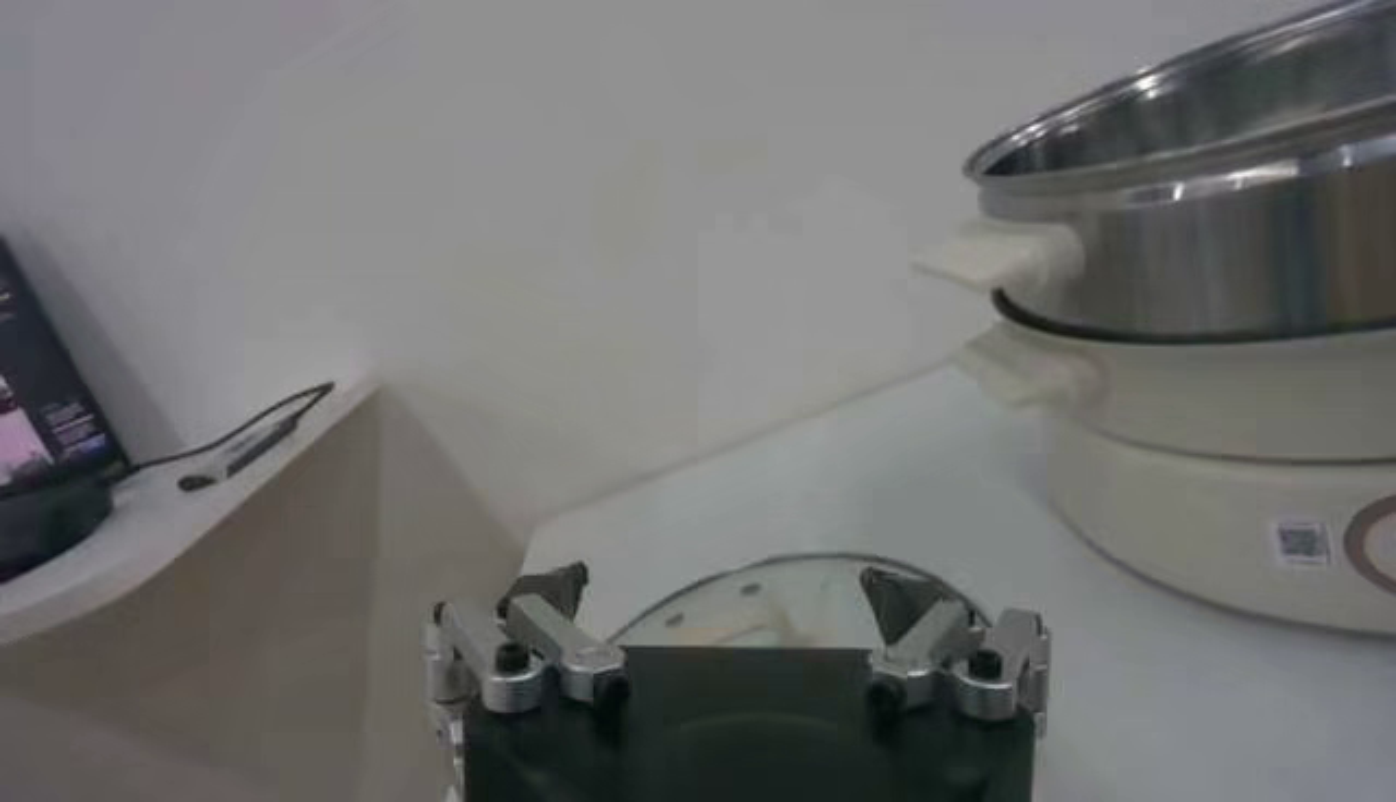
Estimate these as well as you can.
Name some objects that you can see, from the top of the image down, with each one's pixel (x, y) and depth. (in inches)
- stainless steel pot: [1235, 188], 9.7 in
- white electric cooker: [1187, 262], 10.6 in
- black monitor: [53, 430], 25.0 in
- glass lid: [805, 600], 18.0 in

